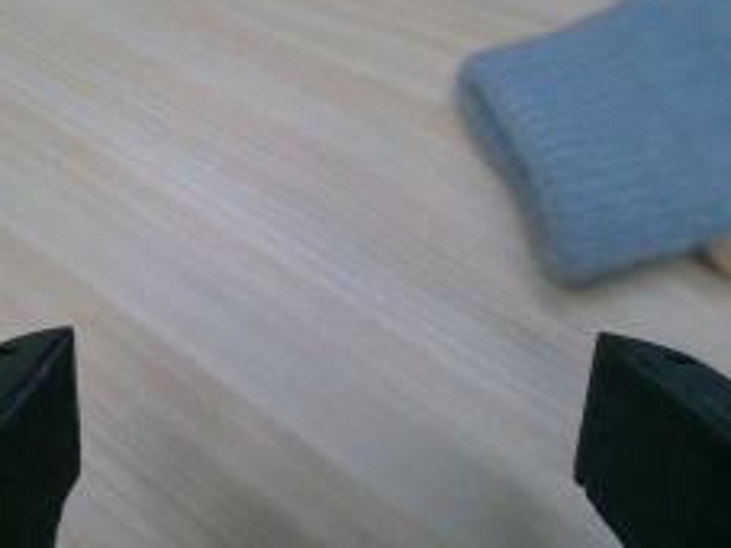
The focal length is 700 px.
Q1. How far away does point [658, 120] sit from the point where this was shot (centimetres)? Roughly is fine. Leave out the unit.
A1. 14

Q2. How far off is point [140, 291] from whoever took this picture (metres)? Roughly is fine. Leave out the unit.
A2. 0.14

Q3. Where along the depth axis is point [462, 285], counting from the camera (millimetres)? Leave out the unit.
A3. 142

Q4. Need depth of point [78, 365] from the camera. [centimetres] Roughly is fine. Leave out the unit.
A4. 13

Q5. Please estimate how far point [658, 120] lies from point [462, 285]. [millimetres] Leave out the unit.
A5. 48

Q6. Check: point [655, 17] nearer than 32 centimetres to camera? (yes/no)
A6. Yes

